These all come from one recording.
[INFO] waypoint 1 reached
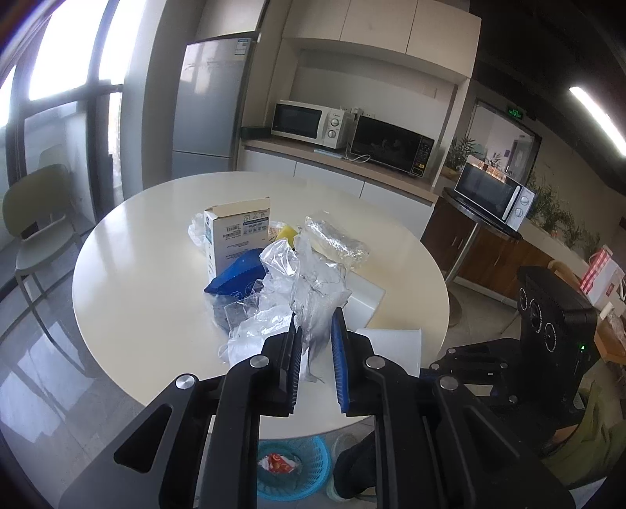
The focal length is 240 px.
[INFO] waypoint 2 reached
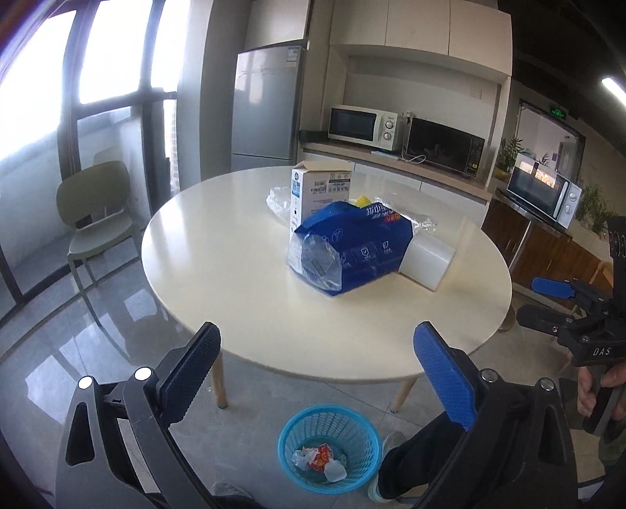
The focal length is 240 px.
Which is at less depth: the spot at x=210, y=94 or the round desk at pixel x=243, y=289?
round desk at pixel x=243, y=289
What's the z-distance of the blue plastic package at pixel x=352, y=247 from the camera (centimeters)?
29.1
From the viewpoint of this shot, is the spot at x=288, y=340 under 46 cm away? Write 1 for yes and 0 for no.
1
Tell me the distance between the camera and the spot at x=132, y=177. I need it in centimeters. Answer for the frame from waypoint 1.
137.4
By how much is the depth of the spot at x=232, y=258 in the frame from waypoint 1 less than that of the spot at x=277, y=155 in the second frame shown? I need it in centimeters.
114.7
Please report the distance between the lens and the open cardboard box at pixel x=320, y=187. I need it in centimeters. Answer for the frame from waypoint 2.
29.2
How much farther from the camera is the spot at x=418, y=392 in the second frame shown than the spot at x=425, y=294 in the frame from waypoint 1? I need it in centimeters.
45.7
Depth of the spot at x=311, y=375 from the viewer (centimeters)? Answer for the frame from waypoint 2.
18.6
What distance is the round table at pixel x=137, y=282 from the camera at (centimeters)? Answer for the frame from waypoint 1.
27.7
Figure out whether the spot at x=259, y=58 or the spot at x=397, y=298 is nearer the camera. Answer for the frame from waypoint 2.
spot at x=397, y=298
